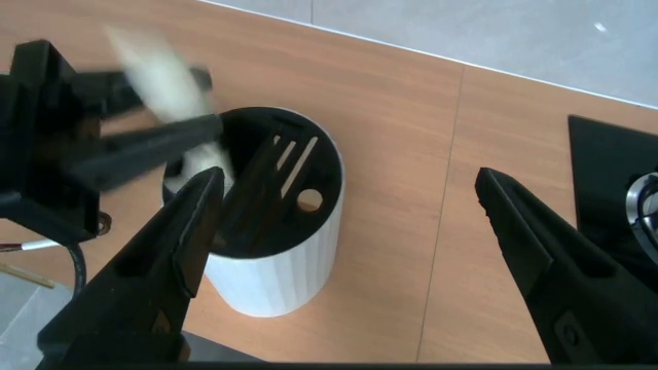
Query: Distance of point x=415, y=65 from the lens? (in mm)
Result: 639
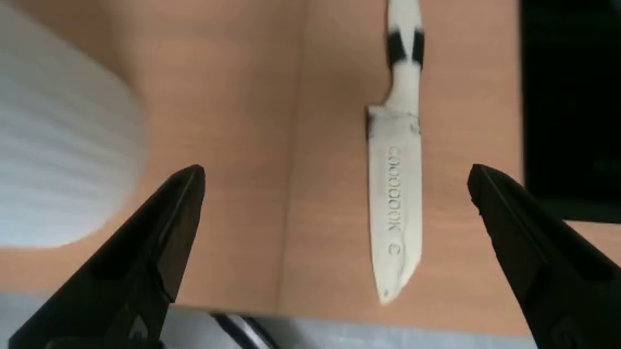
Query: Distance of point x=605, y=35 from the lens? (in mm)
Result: 338
